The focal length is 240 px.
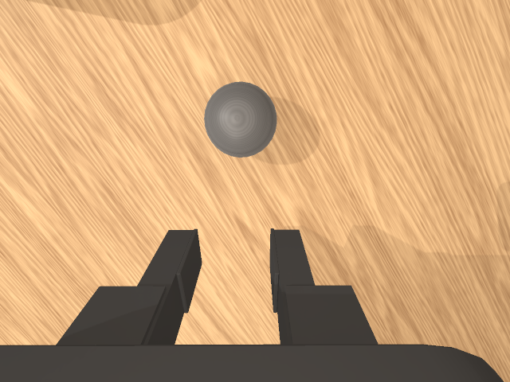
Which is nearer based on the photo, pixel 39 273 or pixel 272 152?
pixel 272 152

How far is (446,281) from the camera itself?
0.168m

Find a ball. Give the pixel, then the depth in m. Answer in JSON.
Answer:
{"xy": [240, 119], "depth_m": 0.111}

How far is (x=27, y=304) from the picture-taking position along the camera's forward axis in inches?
7.39

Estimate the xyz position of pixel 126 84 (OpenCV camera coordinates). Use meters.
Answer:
(-0.081, -0.067, 0.147)

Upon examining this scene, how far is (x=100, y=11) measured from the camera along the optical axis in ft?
0.455

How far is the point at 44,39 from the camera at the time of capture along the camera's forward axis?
144 mm

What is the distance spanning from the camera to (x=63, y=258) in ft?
0.581

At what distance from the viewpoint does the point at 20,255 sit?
0.178m

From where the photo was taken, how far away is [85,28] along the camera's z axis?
141 millimetres

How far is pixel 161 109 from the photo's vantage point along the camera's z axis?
15.0 cm

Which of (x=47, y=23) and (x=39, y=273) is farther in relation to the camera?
(x=39, y=273)

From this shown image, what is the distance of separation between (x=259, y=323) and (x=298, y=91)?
17.0 cm

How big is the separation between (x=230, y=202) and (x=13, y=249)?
0.168 meters

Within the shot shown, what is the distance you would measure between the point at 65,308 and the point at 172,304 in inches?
6.82

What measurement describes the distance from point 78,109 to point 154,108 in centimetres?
5.0

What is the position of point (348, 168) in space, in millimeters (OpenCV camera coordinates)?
(60, -15, 153)

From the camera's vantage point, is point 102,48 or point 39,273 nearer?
point 102,48
